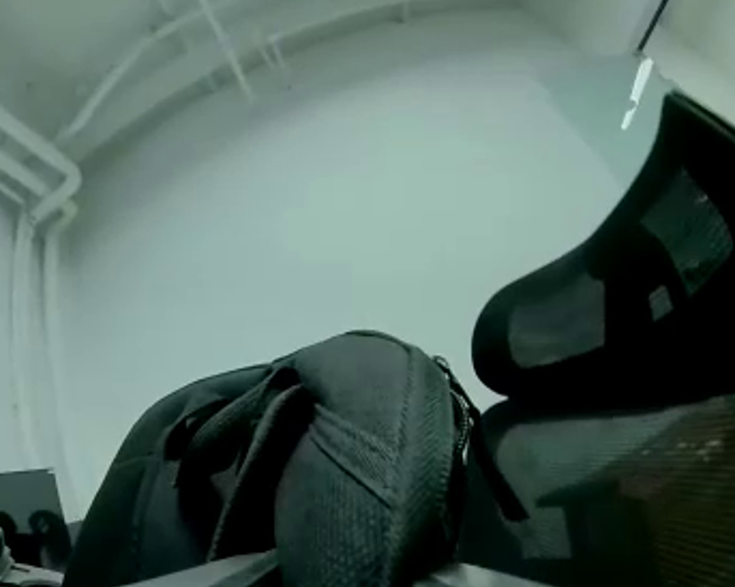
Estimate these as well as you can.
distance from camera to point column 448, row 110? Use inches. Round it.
Roughly 76 in
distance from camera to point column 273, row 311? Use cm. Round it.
Roughly 150 cm
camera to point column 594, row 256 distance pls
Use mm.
Roughly 300 mm
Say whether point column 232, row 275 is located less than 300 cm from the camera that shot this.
Yes
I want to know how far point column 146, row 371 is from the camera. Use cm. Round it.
Roughly 139 cm
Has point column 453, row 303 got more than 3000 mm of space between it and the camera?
No
